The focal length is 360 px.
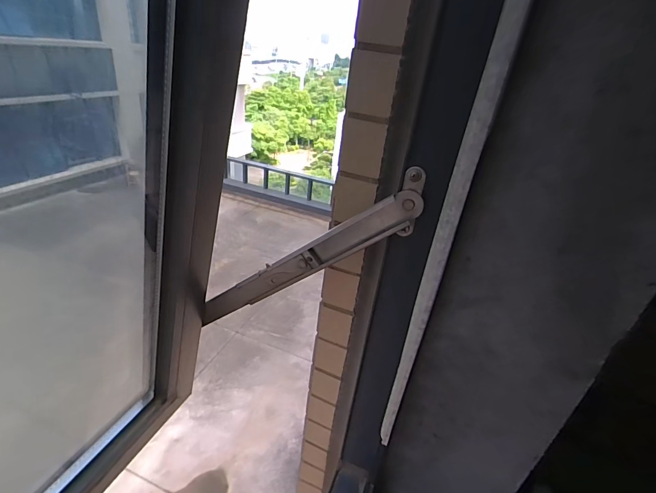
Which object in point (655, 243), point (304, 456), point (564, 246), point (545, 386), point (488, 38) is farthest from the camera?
point (304, 456)

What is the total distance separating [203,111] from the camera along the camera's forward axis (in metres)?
0.27

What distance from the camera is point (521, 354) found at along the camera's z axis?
0.32 metres

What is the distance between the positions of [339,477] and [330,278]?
26.6 cm

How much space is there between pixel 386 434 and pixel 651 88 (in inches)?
14.45

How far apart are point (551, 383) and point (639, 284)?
0.379ft

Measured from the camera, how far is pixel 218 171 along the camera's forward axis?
0.32 meters

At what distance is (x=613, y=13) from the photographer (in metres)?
0.22

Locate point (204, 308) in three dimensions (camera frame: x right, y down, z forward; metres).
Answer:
(-0.141, 0.071, 0.411)

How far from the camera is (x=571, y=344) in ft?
0.99

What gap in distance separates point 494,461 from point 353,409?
16.3 cm

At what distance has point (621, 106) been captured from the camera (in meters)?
0.23

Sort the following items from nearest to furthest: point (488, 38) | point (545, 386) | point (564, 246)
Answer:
point (488, 38) < point (564, 246) < point (545, 386)

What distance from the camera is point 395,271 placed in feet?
1.04

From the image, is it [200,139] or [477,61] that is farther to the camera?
[200,139]

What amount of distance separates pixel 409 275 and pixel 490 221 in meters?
0.08

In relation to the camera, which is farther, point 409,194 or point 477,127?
point 409,194

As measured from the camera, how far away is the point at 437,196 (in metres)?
0.27

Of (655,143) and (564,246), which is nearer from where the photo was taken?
(655,143)

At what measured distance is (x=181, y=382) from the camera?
0.45 m

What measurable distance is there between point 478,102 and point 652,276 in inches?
7.17

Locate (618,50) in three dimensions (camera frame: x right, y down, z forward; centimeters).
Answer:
(18.4, -12.4, 22.8)

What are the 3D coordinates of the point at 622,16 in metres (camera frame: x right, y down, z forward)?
(0.180, -0.140, 0.220)
